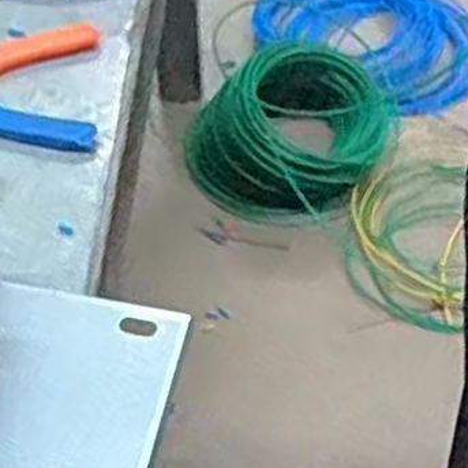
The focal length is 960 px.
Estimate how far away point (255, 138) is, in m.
1.041
